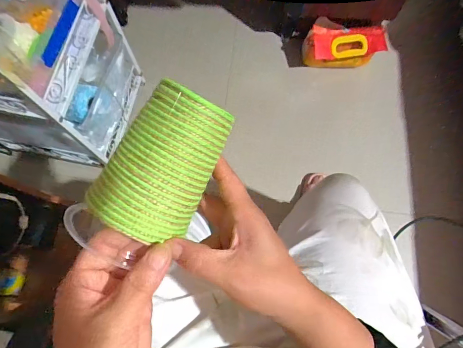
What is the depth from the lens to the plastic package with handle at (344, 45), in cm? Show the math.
Edge pixels: (304, 38), (387, 50)
Real size across the line of sight ≈ 25.6 cm
Size in pixels = √((387 − 304)² + (50 − 38)²) = 84 px
Focal length ≈ 330 px
Distance = focal length × real size ÷ size in pixels = 330 × 25.6 ÷ 84 = 100.6 cm
